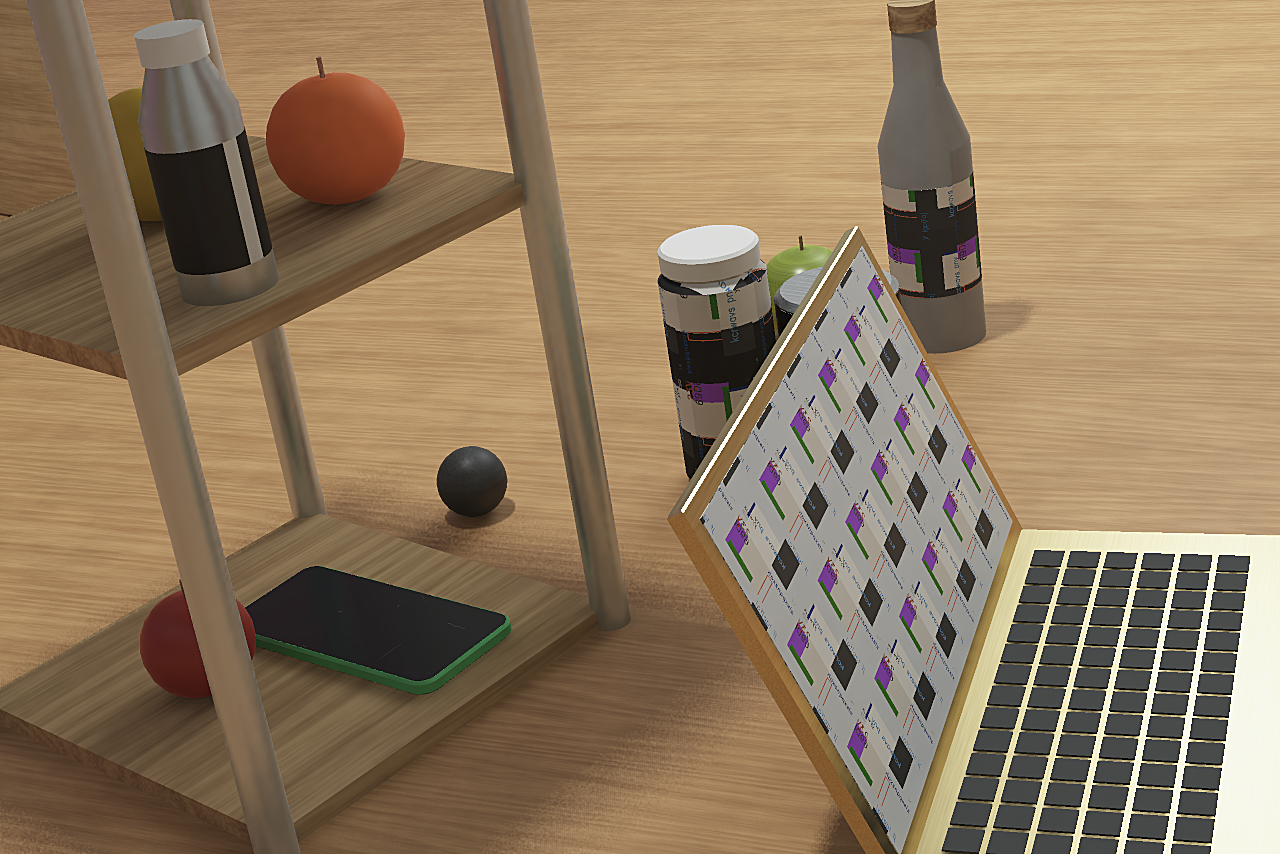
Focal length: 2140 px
> Checking: how far is the bottle at (929, 190) from my camera right now? Round it. Write numbers in words.
One hundred thirty-seven centimetres
> What distance is the phone at (374, 629) from the camera at? Round it. Write numbers in words.
One hundred fifteen centimetres
> Relative to the camera, is the jar at (713, 327) farther off than the spot at (937, 27)? Yes or no?
No
> The spot at (243, 812) vs the spot at (373, 465), which is nearer the lens?
The spot at (243, 812)
> How far is it from the jar at (713, 327) over to the bottle at (929, 190)? Round it. Write numbers in words.
Twenty-two centimetres
> Give me the depth of the spot at (1157, 641). Round it. Write numbers in words.
One hundred four centimetres
> Estimate the camera's range to the spot at (211, 710). Round it. Write numbers in words.
One hundred twelve centimetres
> depth from camera for the spot at (378, 607)
Round it. Write numbers in words.
One hundred seventeen centimetres
